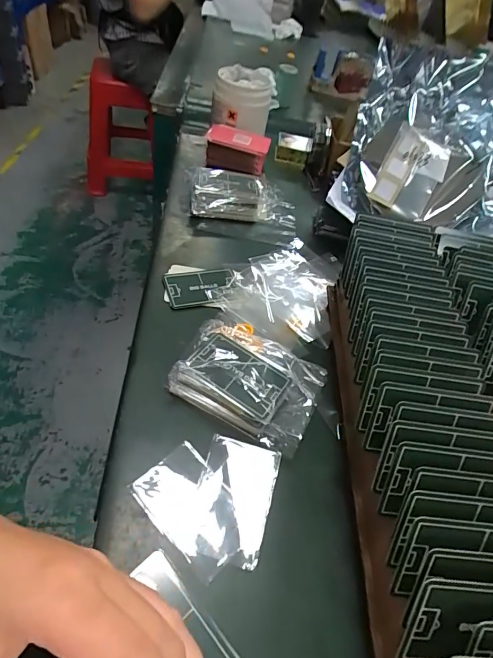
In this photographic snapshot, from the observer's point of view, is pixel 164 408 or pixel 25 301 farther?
pixel 25 301

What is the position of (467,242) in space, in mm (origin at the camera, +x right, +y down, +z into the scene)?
(226, -88, 403)

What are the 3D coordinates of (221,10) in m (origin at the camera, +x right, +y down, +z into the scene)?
(-0.074, -0.948, 1.176)

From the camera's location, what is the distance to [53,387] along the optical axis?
117.9cm

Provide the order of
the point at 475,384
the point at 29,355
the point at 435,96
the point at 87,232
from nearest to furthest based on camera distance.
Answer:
the point at 475,384 → the point at 435,96 → the point at 29,355 → the point at 87,232

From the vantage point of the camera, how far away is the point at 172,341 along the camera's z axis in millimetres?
383

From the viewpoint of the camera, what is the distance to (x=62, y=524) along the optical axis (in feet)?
3.06

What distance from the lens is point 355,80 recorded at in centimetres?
85.0

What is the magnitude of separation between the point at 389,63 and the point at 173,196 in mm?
372

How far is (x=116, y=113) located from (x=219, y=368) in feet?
6.79

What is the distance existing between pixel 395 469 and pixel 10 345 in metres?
1.30

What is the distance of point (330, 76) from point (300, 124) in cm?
20.3

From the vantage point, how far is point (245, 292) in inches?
17.67

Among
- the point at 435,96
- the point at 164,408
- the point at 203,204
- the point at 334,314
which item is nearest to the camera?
the point at 164,408

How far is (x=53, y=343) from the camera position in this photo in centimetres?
126.1

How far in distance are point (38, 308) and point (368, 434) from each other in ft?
4.44

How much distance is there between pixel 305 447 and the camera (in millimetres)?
339

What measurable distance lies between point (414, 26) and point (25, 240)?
1640mm

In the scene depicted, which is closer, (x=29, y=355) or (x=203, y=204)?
(x=203, y=204)

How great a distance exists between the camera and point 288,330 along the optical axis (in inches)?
16.92

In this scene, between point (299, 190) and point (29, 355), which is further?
point (29, 355)

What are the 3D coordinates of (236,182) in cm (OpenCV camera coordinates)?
(-1.3, -20.0, 53.9)

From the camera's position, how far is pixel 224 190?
0.53 m
